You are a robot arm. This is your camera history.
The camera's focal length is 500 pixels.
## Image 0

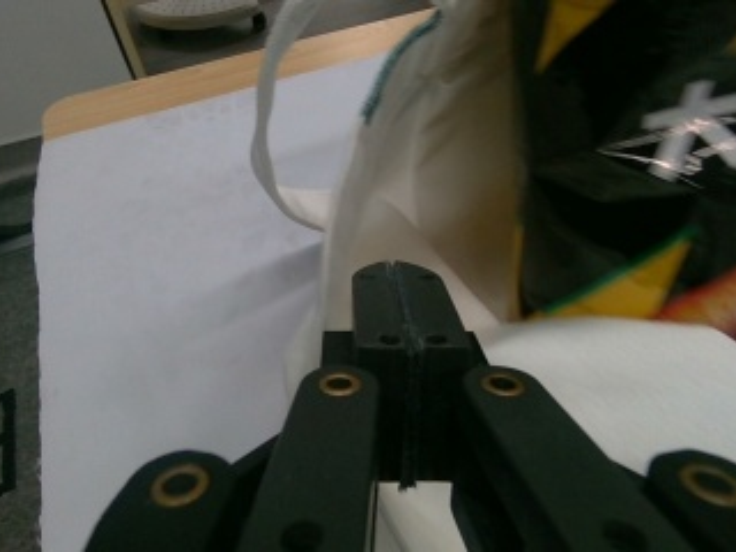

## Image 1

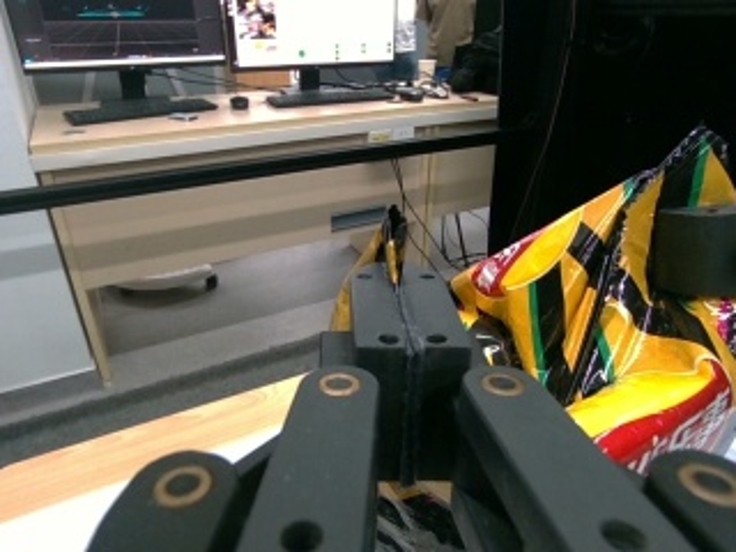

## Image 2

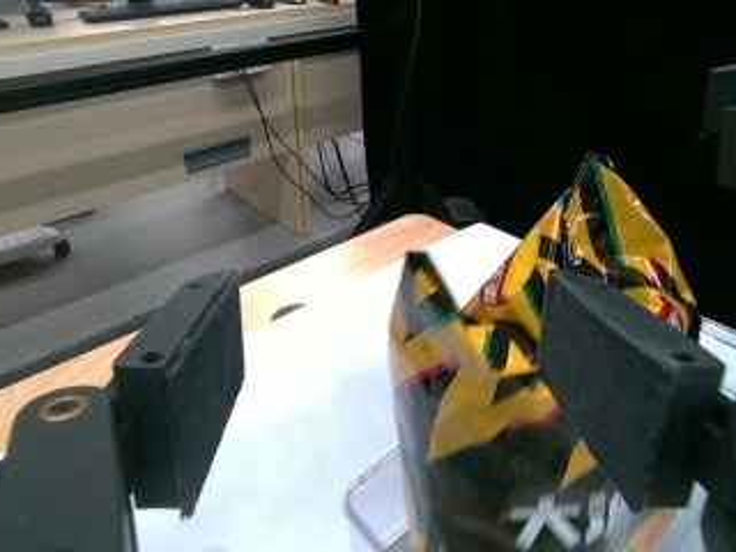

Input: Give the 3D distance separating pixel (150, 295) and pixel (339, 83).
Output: 90.5 centimeters
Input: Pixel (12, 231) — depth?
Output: 118.2 centimeters
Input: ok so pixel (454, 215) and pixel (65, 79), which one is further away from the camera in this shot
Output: Pixel (454, 215)
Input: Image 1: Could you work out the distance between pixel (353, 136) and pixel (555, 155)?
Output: 61.3 centimeters
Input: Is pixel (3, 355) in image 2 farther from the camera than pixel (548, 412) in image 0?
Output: Yep
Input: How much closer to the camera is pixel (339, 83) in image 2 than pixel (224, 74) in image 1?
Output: 43.8 centimeters
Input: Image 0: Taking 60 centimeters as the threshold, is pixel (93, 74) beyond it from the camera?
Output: Yep
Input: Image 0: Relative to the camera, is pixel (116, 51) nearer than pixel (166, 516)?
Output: Nope
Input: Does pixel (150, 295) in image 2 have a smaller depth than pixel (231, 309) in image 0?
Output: Nope
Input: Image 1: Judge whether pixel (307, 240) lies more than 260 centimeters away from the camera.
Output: Nope
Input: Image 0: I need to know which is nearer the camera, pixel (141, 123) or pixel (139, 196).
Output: Pixel (139, 196)
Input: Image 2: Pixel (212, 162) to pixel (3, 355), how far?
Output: 78.0 centimeters
